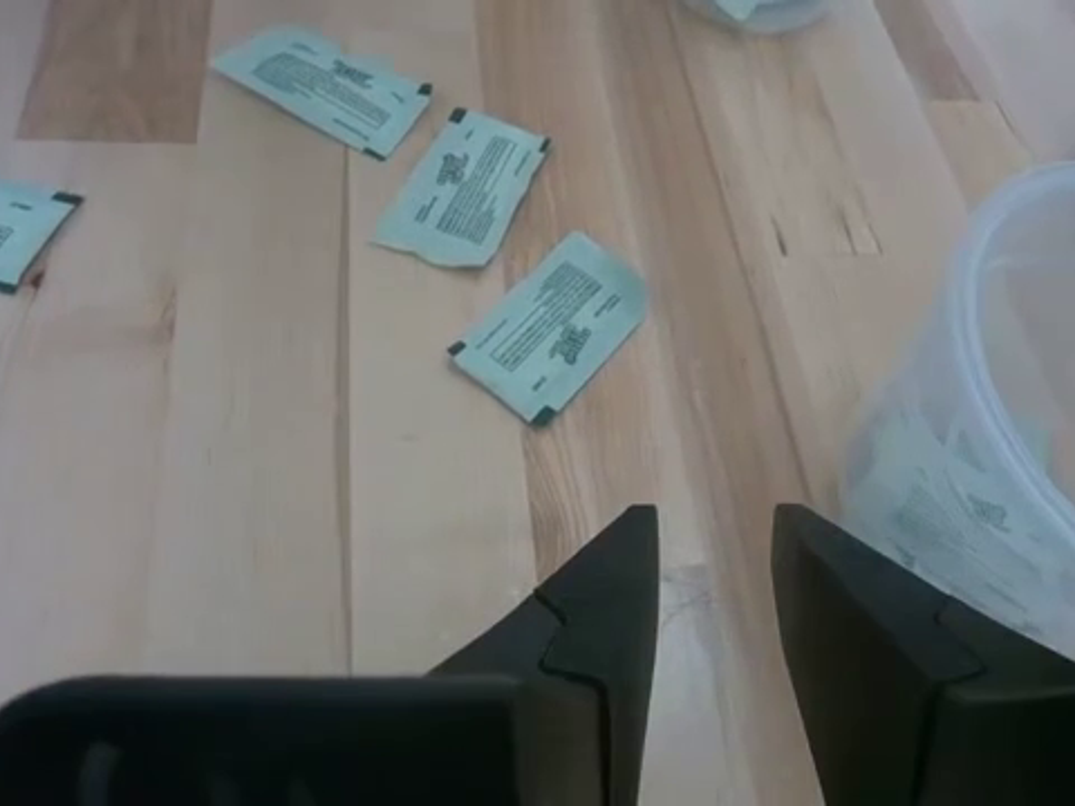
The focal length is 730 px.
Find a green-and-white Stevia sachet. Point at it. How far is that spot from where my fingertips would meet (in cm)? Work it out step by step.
Where the fingertips would meet: pixel (719, 533), depth ≈ 10.9 cm
Green-and-white Stevia sachet: pixel (567, 314), depth ≈ 21.7 cm
Ahead = object depth - fingertip depth = 21.7 - 10.9 = 10.8 cm
Right of the fingertips ≈ -3.4 cm
Down from the fingertips ≈ -4.7 cm
Straight-line distance = √(ahead² + right² + down²) = √(10.8² + (-3.4)² + (-4.7)²) = 12.3 cm
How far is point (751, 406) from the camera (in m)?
0.216
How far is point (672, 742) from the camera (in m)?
0.171
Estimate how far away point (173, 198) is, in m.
0.210
